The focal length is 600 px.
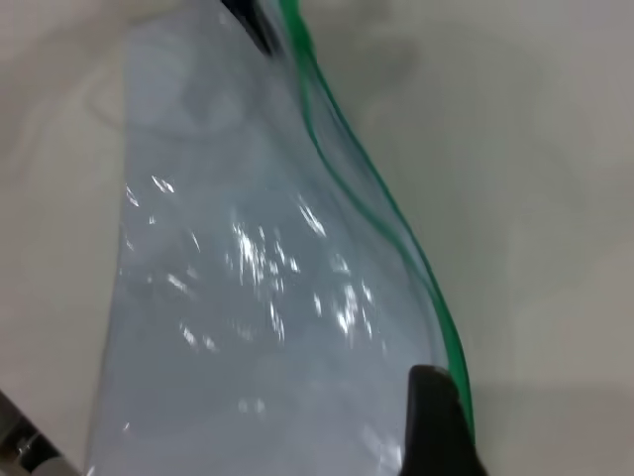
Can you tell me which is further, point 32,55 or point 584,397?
point 32,55

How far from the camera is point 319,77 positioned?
15.63 inches

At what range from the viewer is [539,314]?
339mm

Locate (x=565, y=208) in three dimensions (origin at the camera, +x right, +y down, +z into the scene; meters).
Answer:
(0.147, -0.020, 0.352)

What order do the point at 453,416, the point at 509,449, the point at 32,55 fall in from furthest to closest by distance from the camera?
1. the point at 32,55
2. the point at 509,449
3. the point at 453,416

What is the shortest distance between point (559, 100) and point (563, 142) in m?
0.03

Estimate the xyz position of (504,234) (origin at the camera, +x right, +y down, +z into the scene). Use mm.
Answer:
(112, -5, 353)

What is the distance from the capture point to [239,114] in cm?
39.1

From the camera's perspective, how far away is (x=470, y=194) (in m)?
0.36

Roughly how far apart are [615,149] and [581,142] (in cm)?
1.9

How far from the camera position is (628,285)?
1.100ft

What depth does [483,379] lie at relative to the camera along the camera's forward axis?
334mm

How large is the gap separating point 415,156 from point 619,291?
13.8 cm

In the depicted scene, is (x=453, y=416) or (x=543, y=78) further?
(x=543, y=78)

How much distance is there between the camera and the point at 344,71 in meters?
0.40

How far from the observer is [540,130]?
0.37 meters

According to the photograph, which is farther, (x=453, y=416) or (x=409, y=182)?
(x=409, y=182)

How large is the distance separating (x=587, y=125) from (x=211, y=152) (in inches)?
9.09

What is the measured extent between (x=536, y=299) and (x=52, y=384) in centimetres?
28.9

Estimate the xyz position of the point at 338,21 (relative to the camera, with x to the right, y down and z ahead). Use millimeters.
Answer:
(18, -147, 403)

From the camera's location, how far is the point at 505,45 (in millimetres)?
385

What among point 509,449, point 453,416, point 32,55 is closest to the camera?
point 453,416

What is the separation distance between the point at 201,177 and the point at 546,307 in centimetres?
22.1
